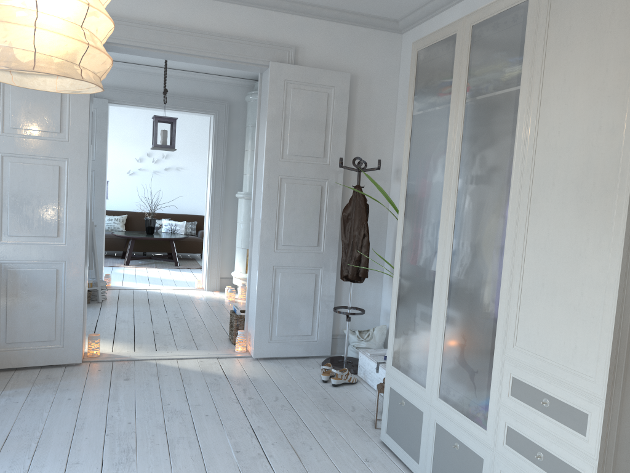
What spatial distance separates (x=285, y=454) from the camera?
9.26 feet

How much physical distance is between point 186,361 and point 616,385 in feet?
10.7

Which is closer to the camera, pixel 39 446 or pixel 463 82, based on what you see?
pixel 463 82

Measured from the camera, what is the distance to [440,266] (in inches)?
99.9

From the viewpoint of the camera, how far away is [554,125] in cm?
189

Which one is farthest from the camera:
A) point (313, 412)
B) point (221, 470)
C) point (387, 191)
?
point (387, 191)

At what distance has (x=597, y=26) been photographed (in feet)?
5.66

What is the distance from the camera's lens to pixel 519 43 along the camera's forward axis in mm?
4649

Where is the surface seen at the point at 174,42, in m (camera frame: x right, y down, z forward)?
(-1.03, -1.49, 3.99)

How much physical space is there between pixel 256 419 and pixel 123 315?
2902 mm

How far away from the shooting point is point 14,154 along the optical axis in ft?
11.9

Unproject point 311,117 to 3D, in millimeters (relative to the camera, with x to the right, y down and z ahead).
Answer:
(-32, -1023, 4325)

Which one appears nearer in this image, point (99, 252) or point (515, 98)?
point (515, 98)

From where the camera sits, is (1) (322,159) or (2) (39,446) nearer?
(2) (39,446)

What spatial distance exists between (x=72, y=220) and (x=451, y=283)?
311 centimetres

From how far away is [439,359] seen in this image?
2516 mm

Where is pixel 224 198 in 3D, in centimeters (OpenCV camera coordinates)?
(-120, -64, 728)

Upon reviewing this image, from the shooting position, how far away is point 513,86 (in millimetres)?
4378

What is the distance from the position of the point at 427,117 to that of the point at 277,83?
194cm

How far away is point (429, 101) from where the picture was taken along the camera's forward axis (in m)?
5.45

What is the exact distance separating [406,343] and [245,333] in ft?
5.07

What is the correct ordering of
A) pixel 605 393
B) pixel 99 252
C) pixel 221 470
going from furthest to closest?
pixel 99 252 → pixel 221 470 → pixel 605 393

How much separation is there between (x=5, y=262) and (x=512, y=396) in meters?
3.31
